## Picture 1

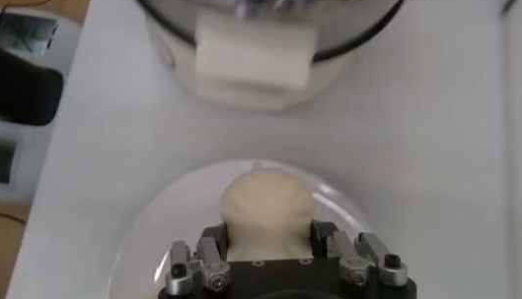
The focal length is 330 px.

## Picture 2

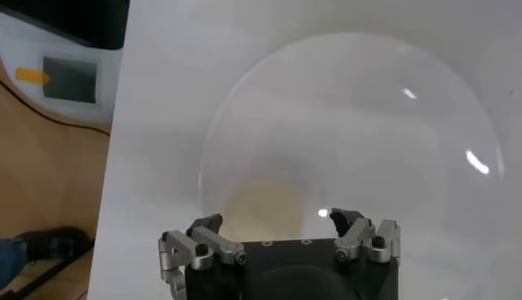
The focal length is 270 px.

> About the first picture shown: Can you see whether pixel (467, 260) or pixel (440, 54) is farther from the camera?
pixel (440, 54)
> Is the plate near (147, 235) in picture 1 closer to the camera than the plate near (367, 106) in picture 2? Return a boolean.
false
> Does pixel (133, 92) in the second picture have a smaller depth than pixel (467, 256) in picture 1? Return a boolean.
true
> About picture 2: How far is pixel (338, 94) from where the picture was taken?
0.296 metres
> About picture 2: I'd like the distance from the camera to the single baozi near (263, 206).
0.299 metres
